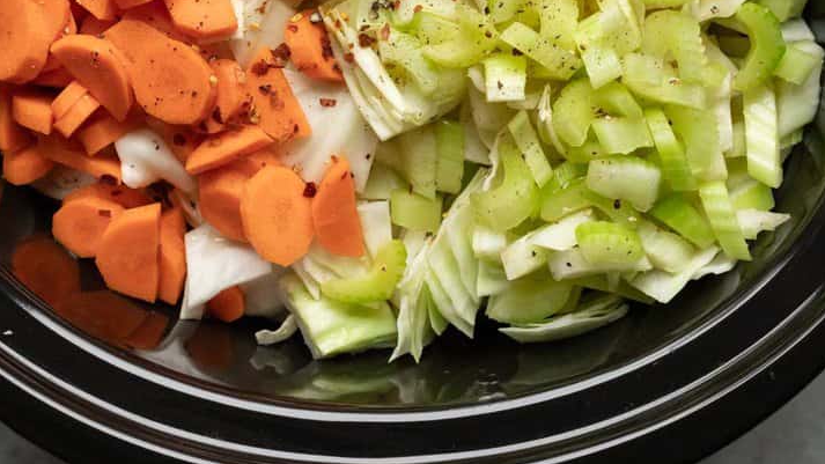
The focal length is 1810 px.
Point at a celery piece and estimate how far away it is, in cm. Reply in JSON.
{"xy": [759, 46], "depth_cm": 55.1}
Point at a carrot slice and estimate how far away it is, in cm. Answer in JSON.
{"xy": [163, 72], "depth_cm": 55.1}
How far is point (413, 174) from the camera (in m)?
0.576
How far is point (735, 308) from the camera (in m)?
0.532
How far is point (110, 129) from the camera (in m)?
0.562
